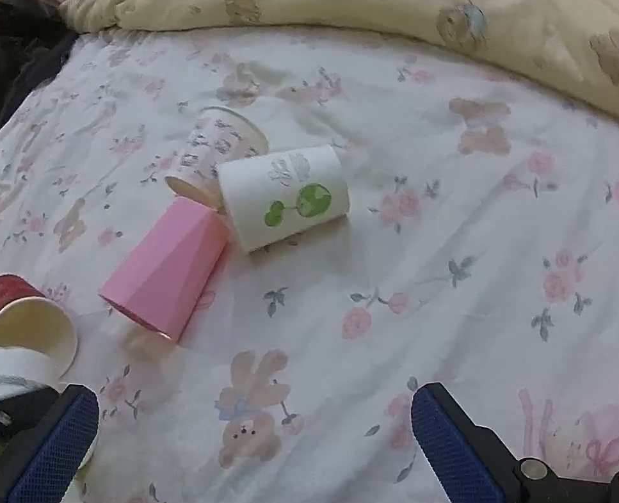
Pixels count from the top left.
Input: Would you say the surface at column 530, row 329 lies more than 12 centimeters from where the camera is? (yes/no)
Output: Yes
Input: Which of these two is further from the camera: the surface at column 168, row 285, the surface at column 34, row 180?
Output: The surface at column 34, row 180
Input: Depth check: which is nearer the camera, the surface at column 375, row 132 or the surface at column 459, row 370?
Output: The surface at column 459, row 370
